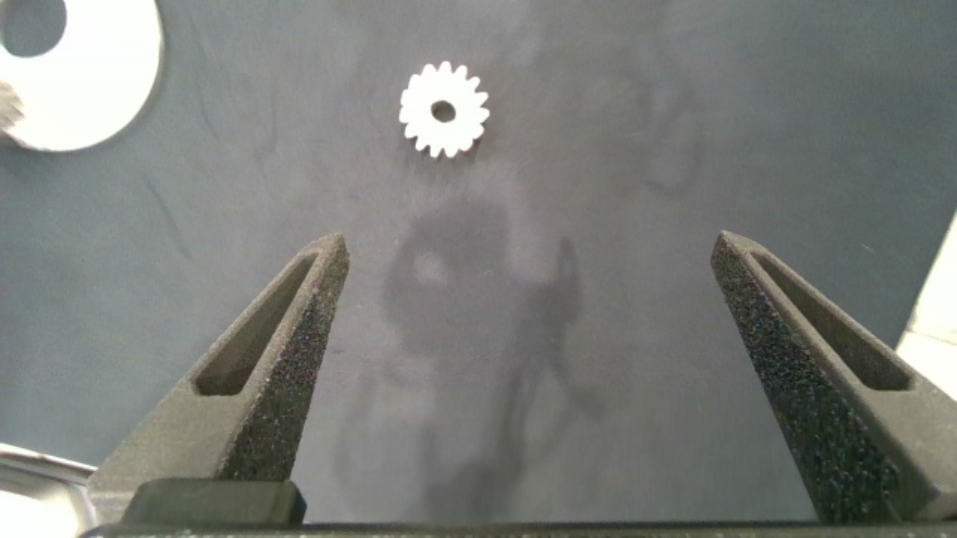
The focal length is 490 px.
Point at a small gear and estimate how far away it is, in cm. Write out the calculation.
Pixel: (443, 114)
Edges: (439, 65), (447, 156)
Size in the image = sqrt((447 - 439)^2 + (156 - 65)^2) = 91 px
Real size: about 5.0 cm
Distance from the camera = focal length * real size / size in the image = 490 * 5.0 / 91 = 26.9 cm
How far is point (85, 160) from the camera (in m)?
0.296
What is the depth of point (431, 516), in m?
0.343
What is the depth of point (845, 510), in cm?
7.8
